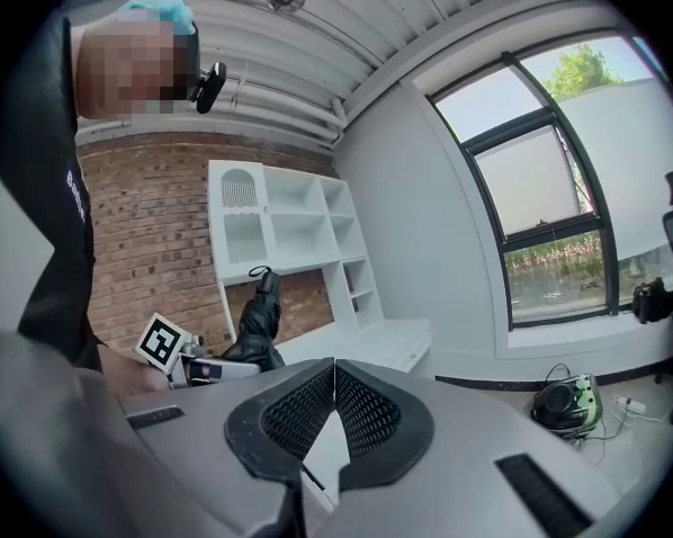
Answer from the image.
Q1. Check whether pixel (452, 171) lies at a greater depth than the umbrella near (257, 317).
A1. Yes.

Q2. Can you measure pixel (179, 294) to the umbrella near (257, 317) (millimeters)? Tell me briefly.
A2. The Euclidean distance from pixel (179, 294) to the umbrella near (257, 317) measures 844 millimetres.

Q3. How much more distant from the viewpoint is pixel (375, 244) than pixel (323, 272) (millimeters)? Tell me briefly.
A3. The difference in camera distance, pixel (375, 244) minus pixel (323, 272), is 293 millimetres.

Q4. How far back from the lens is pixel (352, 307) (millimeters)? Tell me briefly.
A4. From the viewpoint of this photo, pixel (352, 307) is 1065 millimetres away.

